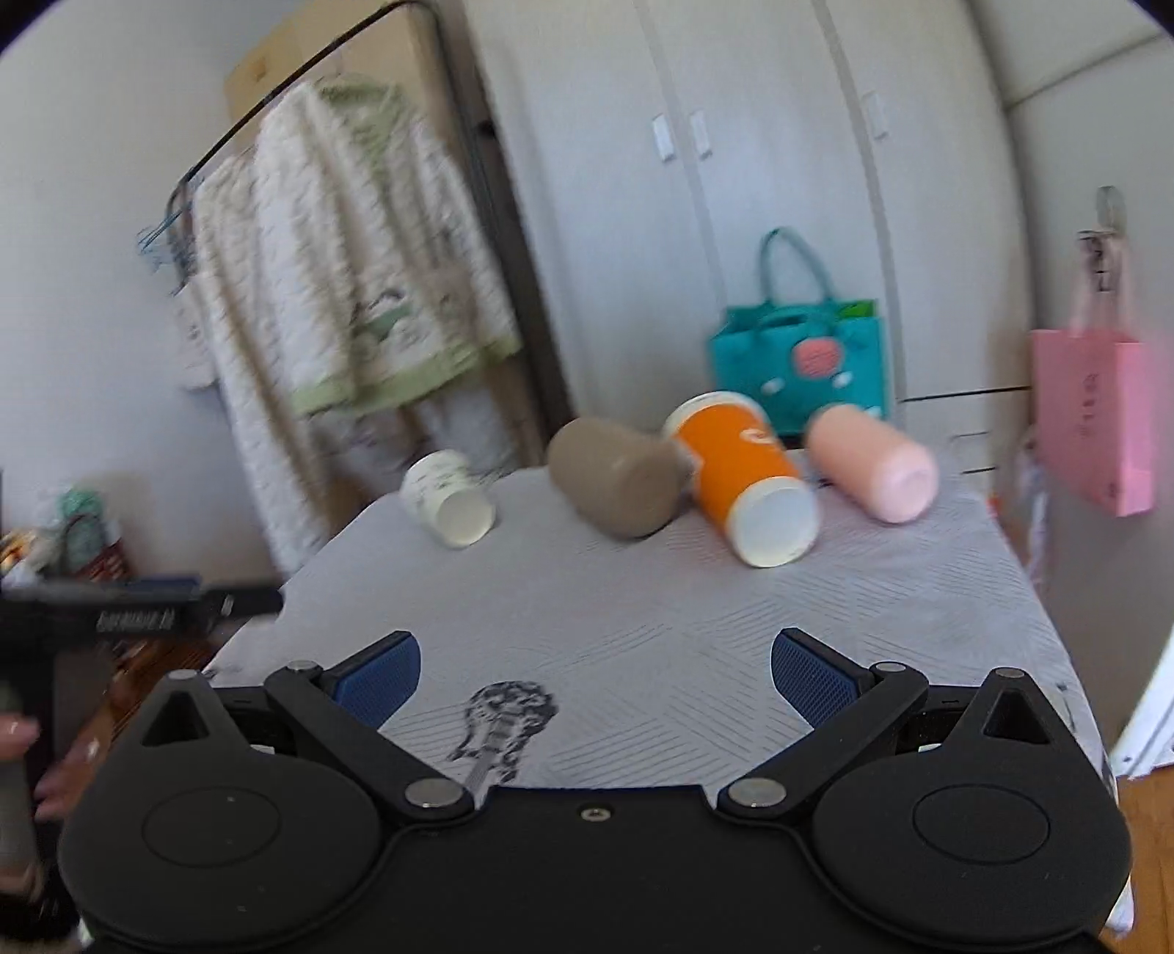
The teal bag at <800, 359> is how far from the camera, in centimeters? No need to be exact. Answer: 80
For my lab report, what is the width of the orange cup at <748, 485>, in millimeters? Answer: 67
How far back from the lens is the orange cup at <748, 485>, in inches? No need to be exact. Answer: 12
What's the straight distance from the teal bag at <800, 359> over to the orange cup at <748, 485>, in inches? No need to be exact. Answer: 23
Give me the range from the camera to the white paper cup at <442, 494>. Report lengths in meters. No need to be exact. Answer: 0.44
